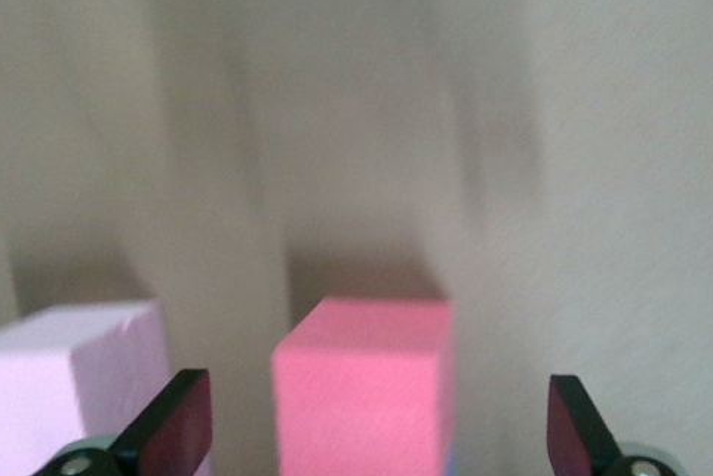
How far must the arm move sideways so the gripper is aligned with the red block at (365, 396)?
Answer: left by 0.006 m
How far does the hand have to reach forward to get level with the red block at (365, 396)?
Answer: ~0.022 m
